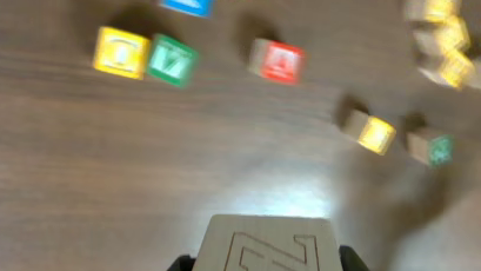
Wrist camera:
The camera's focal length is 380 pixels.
### Was the camera aimed too far left to have the small cube seen at (122, 46) centred?
no

### If only the left half of the picture were kept, would the small cube seen at (122, 46) be cropped out?
no

